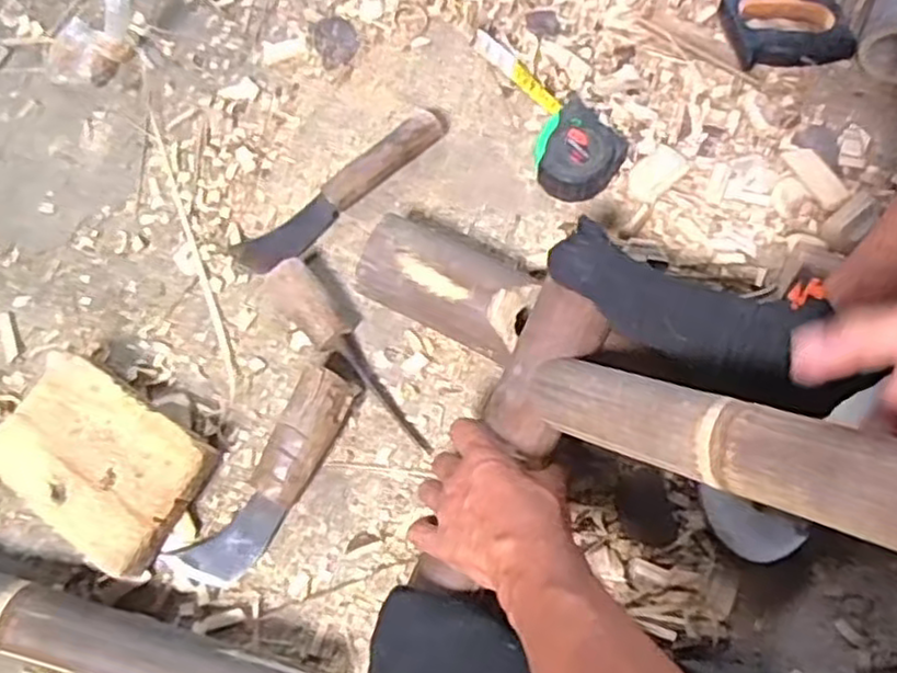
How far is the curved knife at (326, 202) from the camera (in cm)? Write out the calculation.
Edge pixels: (243, 268), (446, 118)
Actual size parallel to the image plane ~ 24.0 cm
Size in pixels = sqrt((446 - 243)**2 + (268 - 118)**2) = 252 px
Focal length ~ 750 px
Depth = focal length * actual size / size in pixels = 750 * 24.0 / 252 = 71.4 cm
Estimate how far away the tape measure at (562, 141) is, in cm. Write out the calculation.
Edge pixels: (472, 42), (624, 163)
Actual size parallel to the image plane ~ 19.0 cm
Size in pixels = sqrt((624 - 472)**2 + (163 - 42)**2) = 194 px
Depth = focal length * actual size / size in pixels = 750 * 19.0 / 194 = 73.5 cm
